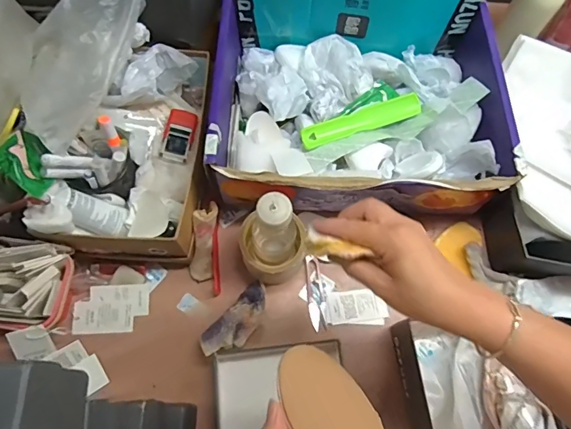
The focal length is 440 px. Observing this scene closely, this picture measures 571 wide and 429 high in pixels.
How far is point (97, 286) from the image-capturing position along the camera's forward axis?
63.1 centimetres

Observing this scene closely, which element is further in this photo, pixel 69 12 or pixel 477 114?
pixel 477 114

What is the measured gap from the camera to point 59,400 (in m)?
0.296

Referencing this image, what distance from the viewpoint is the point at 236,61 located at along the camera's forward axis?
2.329ft

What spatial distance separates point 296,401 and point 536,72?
0.588m

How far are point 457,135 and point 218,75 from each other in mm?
335

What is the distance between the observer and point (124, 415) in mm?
408

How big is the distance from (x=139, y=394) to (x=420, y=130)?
0.518 m

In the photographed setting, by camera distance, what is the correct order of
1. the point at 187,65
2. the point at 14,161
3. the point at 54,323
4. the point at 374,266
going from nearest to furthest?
the point at 374,266 < the point at 14,161 < the point at 54,323 < the point at 187,65

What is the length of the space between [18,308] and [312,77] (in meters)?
0.503

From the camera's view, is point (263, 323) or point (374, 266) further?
point (263, 323)

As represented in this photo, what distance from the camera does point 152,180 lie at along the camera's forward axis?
629 millimetres

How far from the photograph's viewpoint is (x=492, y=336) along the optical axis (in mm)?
348

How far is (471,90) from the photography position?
631mm

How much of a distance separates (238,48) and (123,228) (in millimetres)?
346

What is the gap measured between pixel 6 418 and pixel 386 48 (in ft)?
2.189

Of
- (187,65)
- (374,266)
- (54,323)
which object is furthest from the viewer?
(187,65)

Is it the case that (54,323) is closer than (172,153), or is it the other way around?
(54,323)

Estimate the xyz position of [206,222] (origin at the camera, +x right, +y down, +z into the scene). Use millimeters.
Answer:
(-108, 8, 615)

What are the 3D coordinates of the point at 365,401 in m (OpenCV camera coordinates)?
(0.071, 0.162, 0.408)

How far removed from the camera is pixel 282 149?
0.633 meters

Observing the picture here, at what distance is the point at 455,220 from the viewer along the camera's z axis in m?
0.669

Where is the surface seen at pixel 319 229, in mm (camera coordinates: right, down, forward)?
(32, 12, 410)
